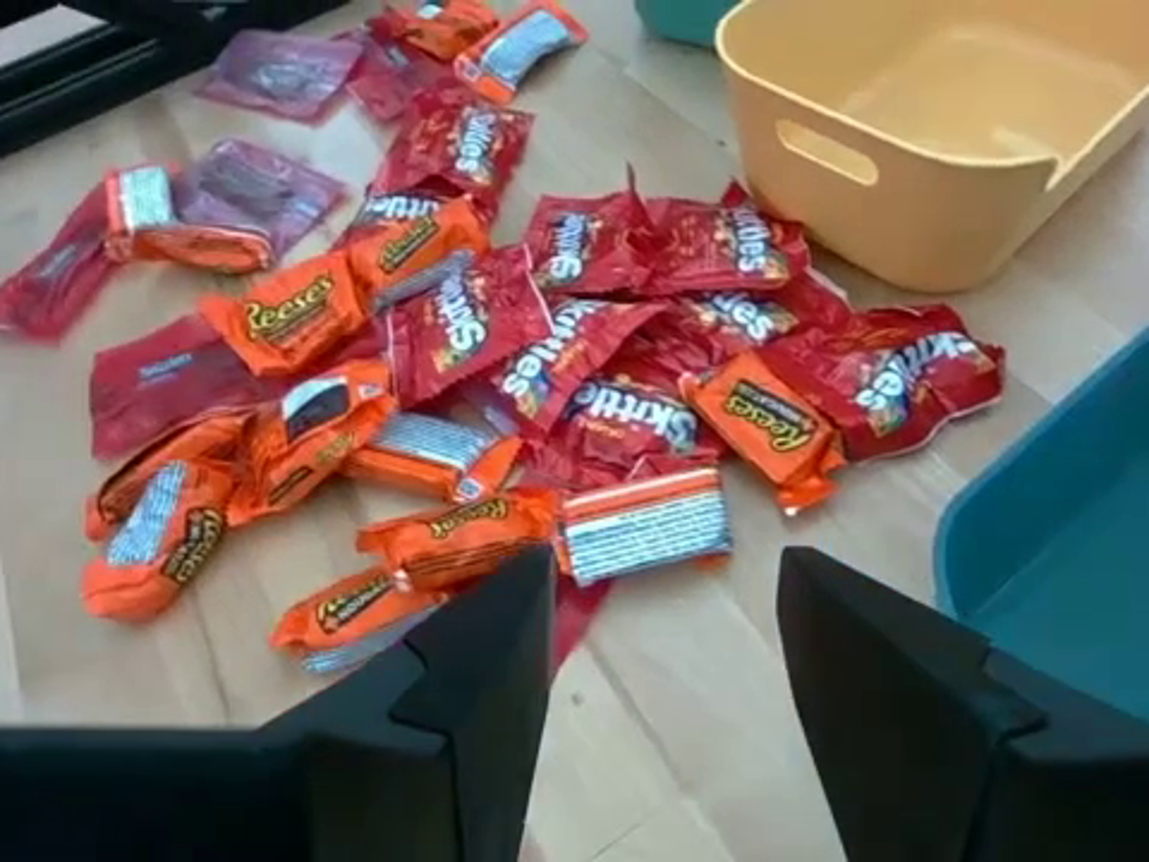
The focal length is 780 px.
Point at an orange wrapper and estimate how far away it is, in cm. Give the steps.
Location: (755, 410)
Edges: (721, 369), (829, 493)
Apparent span = √((829 − 721)² + (493 − 369)²) = 164 px
Real span ≈ 5.9 cm
Depth = focal length × real span / apparent span = 780 × 5.9 / 164 = 28.1 cm
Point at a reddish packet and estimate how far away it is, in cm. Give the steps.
Location: (894, 374)
Edges: (813, 404), (995, 346)
Apparent span = √((995 − 813)² + (404 − 346)²) = 191 px
Real span ≈ 7.1 cm
Depth = focal length × real span / apparent span = 780 × 7.1 / 191 = 29.0 cm
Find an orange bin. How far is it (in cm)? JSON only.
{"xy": [932, 111], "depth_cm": 38.1}
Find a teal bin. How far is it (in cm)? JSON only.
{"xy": [1133, 571], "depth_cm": 24.7}
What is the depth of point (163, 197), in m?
0.416
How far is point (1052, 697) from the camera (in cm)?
6.5
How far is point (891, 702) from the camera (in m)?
0.075
